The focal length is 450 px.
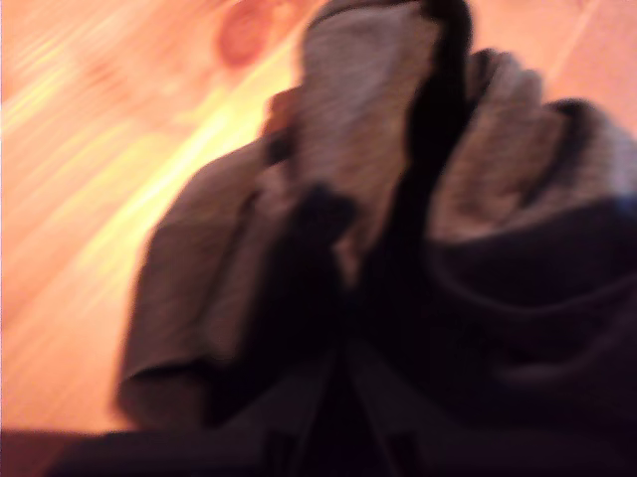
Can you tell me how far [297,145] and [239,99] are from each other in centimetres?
4.8

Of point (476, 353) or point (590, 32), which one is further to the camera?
point (590, 32)

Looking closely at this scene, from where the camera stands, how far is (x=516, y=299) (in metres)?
0.112

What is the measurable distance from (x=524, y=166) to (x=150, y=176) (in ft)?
0.369

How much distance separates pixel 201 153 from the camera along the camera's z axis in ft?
0.485

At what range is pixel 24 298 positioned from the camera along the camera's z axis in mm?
123

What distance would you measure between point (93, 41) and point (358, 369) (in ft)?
0.442

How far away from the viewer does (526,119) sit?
13.1 centimetres

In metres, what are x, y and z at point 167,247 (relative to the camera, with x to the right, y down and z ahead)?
(-0.045, 0.000, 0.125)

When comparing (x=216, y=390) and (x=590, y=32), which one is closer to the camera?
(x=216, y=390)

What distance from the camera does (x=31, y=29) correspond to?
14.3 cm

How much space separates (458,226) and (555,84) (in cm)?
12.5

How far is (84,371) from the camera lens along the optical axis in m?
0.122

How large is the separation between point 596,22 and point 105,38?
0.717ft

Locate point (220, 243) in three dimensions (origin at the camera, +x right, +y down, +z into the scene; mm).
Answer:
(-30, -1, 122)

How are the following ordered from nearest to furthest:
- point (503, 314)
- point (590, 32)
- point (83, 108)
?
point (503, 314) → point (83, 108) → point (590, 32)

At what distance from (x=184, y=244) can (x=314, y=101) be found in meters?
0.053

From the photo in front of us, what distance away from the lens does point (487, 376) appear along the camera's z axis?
12.1cm

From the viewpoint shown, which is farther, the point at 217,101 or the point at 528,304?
the point at 217,101

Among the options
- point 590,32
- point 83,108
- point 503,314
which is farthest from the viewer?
point 590,32

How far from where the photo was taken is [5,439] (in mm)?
113

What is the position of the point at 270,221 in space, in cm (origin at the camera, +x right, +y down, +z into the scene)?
(-1.5, -0.7, 11.6)

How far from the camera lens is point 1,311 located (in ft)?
0.396
